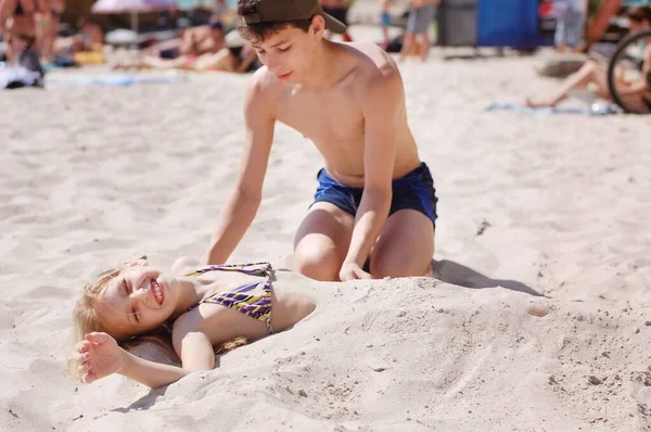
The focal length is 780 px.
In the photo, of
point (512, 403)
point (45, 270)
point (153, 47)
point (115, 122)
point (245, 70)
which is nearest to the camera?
point (512, 403)

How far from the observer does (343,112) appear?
3088mm

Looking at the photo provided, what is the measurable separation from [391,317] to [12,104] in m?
6.46

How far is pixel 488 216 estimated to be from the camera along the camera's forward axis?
13.8 ft

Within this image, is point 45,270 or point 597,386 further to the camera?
point 45,270

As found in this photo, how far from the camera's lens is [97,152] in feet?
18.8

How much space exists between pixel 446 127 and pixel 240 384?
16.3 feet

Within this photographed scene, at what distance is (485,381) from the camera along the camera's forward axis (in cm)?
210

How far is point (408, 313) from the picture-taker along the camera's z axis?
2324 mm

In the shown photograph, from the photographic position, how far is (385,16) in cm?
1388

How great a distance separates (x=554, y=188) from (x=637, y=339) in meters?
2.47

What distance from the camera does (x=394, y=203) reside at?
3.36 m

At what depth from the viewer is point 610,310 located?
2510 millimetres

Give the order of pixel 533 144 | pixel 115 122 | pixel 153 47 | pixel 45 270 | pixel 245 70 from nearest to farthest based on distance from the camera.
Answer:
pixel 45 270, pixel 533 144, pixel 115 122, pixel 245 70, pixel 153 47

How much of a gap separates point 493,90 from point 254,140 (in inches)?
252

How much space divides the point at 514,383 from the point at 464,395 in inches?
5.9

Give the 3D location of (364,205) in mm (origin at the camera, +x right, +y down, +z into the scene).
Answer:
(144, -38, 2924)

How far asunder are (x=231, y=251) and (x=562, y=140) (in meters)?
3.87

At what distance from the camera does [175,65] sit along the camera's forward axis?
1205cm

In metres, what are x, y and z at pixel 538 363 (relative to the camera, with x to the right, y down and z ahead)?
(0.59, 0.41, 2.17)

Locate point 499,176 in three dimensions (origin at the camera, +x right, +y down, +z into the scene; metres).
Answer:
(1.12, -0.25, 5.02)

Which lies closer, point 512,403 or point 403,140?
point 512,403

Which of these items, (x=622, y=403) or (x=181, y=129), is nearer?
(x=622, y=403)
